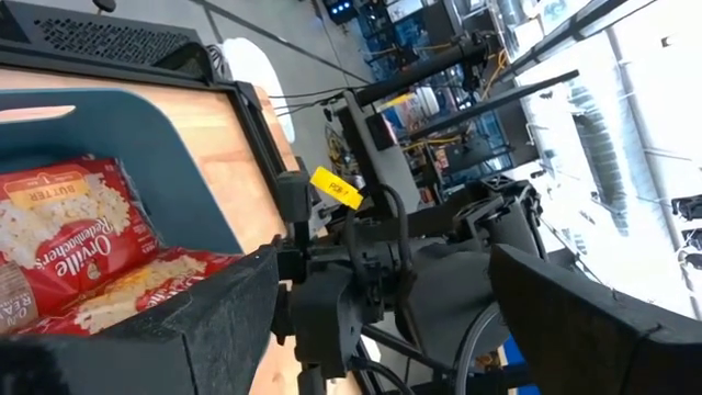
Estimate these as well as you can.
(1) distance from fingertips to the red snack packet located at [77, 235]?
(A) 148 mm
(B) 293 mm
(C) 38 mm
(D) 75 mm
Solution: (B) 293 mm
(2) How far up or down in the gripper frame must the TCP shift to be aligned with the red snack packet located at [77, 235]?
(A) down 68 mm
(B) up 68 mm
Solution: (A) down 68 mm
